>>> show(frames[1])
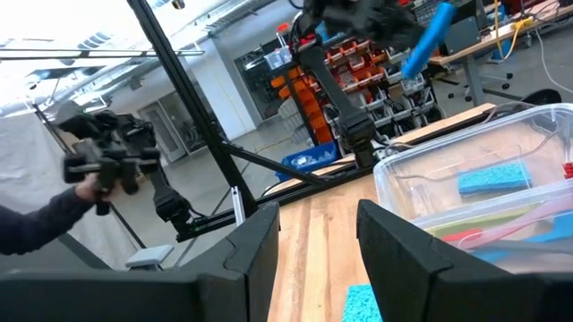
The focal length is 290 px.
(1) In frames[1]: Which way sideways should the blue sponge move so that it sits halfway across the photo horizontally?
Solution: left
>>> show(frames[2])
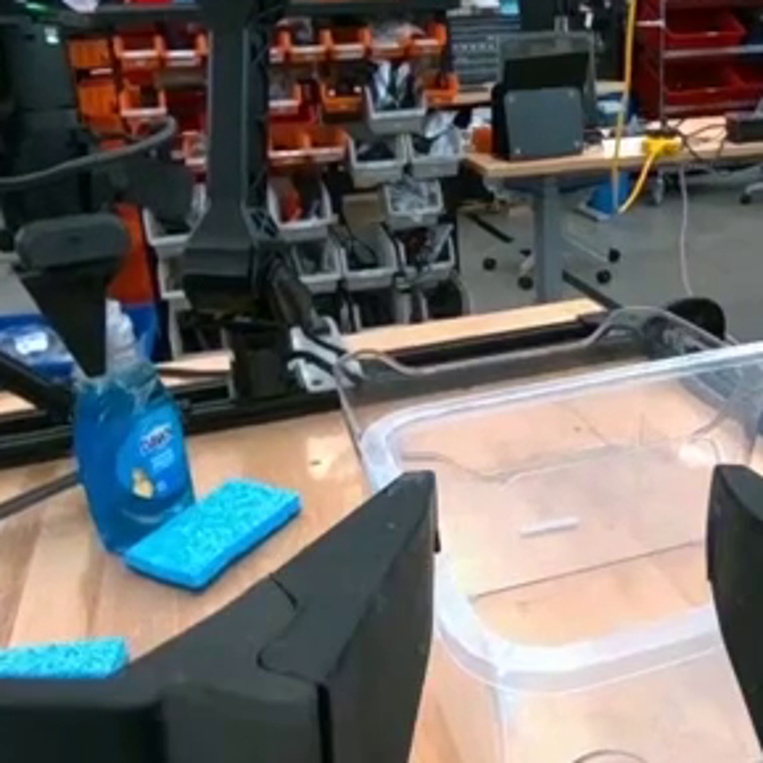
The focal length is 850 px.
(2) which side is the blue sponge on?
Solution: left
